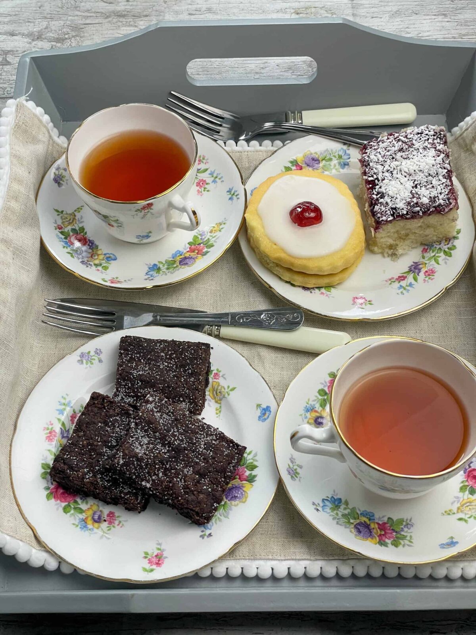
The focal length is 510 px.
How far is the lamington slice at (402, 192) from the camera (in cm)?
35.1
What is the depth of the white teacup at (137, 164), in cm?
34.5
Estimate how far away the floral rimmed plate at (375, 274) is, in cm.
35.0
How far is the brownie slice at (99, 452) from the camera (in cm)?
29.8
